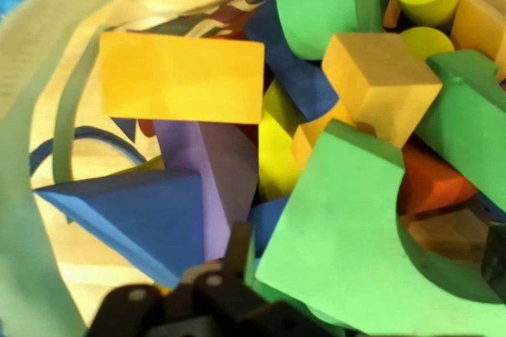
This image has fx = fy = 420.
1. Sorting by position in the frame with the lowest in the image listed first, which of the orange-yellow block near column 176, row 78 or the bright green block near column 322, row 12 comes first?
the orange-yellow block
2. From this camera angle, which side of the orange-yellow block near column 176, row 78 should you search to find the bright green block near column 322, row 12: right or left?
right
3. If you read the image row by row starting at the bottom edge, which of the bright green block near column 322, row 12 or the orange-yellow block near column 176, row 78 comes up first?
the orange-yellow block
